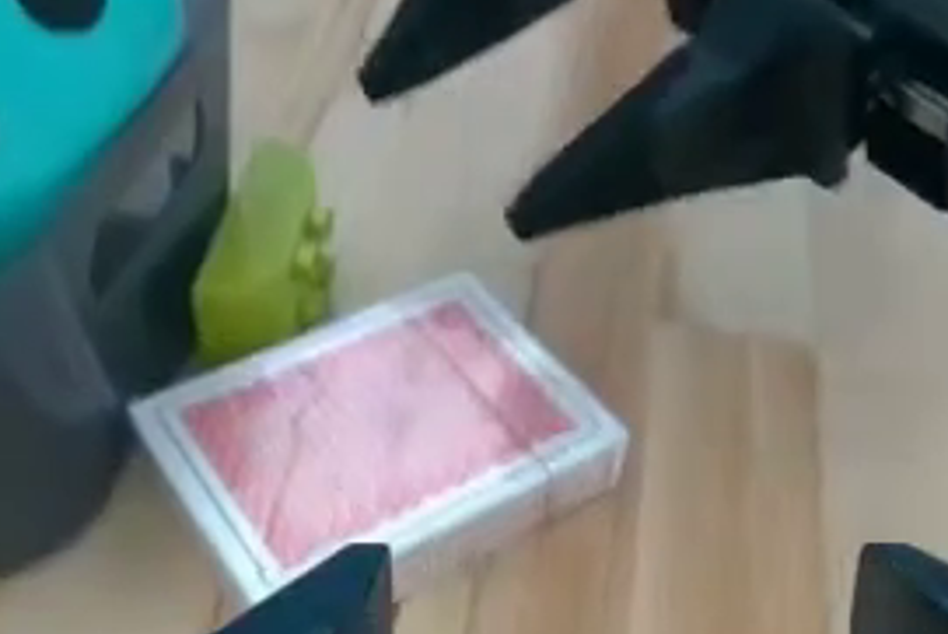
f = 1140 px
Any idea how wide the pack near x=383, y=436 is? (in metres)
Answer: 0.090 meters.
What depth would a depth sensor at the camera report for the pack near x=383, y=436? (in metres)
Answer: 0.250 meters.
